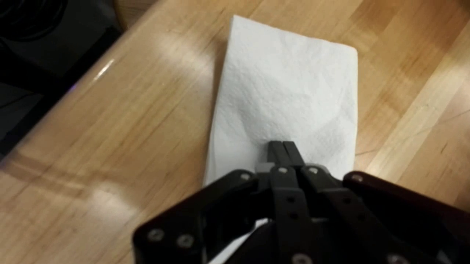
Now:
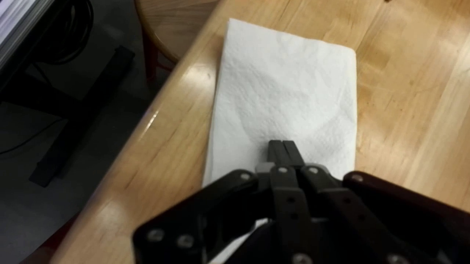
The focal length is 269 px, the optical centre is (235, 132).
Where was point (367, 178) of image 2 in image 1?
on the gripper
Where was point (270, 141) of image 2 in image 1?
moved
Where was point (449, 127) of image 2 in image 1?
hidden
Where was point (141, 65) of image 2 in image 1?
hidden
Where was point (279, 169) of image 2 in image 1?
on the gripper
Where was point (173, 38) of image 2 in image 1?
hidden
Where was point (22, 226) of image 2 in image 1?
out of view
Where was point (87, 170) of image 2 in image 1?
hidden
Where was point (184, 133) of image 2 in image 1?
[63, 170]
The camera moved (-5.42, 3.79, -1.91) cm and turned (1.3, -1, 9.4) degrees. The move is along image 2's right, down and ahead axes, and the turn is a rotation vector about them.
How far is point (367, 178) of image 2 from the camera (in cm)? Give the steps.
Match in image 1: it moves with the camera, so can't triangulate
Depth ≈ 12.0 cm
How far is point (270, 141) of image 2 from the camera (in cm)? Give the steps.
Match in image 1: it moved, so can't triangulate
Depth ≈ 16.4 cm
